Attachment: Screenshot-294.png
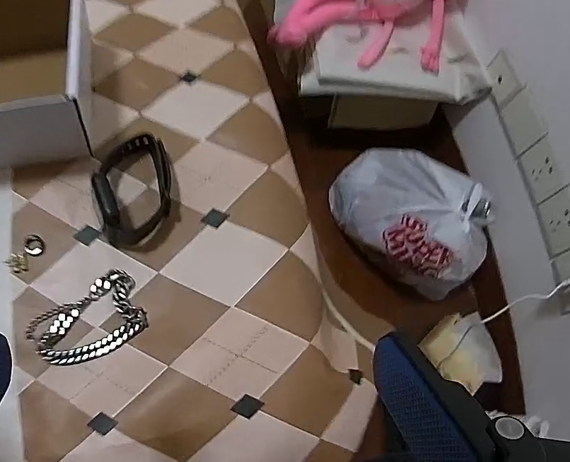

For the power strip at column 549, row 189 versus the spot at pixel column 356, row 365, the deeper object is the power strip at column 549, row 189.
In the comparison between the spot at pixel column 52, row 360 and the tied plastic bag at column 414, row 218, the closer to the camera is the spot at pixel column 52, row 360.
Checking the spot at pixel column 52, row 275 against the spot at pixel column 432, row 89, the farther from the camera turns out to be the spot at pixel column 432, row 89.
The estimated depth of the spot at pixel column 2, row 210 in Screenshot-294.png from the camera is 24.3 cm.
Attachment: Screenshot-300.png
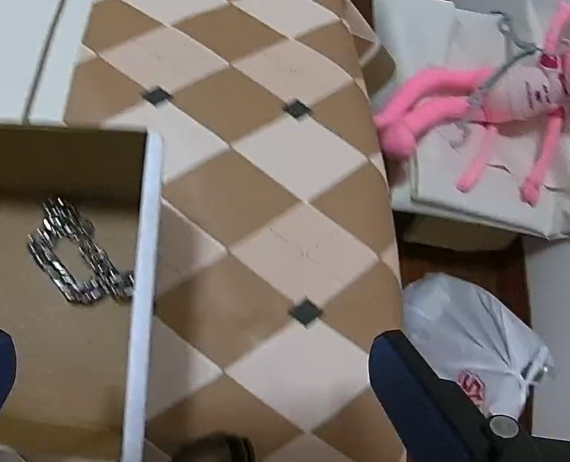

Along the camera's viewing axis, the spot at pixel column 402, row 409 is 9.3 cm out.
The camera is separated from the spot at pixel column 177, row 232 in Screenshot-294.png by 26.6 cm.
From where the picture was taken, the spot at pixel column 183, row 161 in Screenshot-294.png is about 28.5 cm away.
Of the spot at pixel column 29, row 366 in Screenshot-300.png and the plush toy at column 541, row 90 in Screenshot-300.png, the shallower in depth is the spot at pixel column 29, row 366 in Screenshot-300.png.
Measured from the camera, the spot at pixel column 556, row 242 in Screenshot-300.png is 64.3 cm away.
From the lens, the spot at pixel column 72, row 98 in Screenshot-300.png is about 21.7 cm away.
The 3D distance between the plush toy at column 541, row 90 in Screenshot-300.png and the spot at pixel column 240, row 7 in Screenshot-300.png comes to 52.0 cm.
